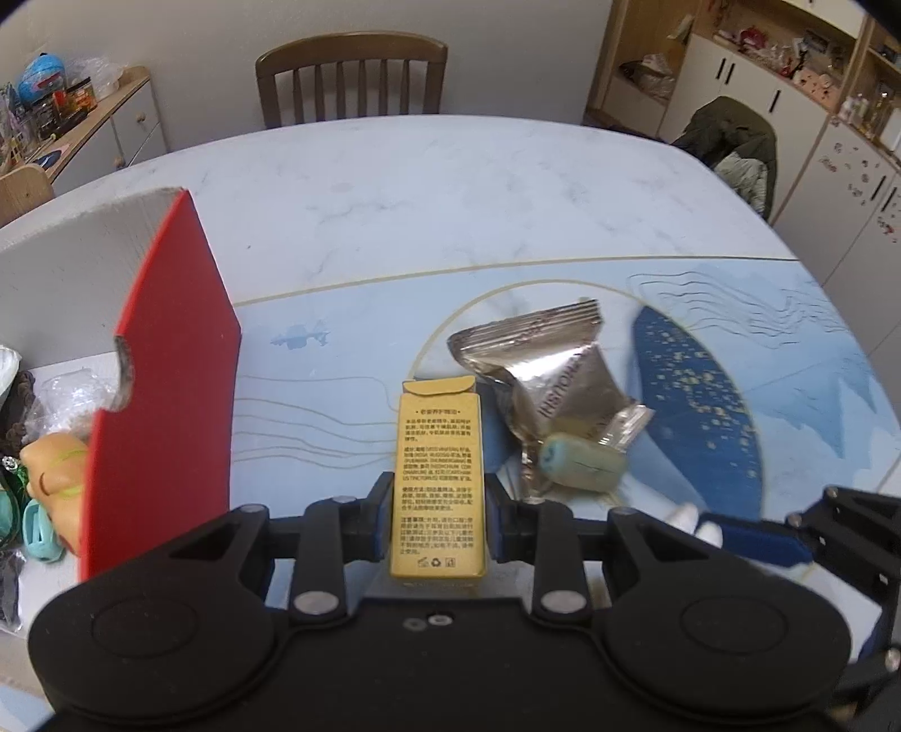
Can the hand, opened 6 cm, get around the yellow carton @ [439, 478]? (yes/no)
Yes
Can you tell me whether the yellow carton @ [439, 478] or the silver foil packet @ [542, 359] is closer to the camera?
yellow carton
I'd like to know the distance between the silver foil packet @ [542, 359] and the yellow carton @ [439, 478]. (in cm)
8.4
